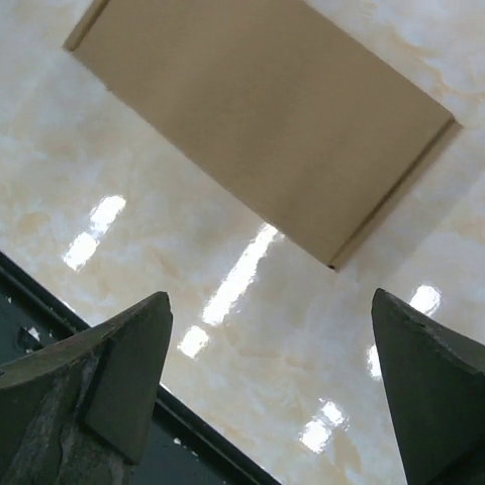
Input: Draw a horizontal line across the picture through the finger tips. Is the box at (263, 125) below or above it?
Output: above
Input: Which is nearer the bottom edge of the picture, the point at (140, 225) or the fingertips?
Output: the fingertips
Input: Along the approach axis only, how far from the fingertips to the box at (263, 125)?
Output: about 8.7 cm
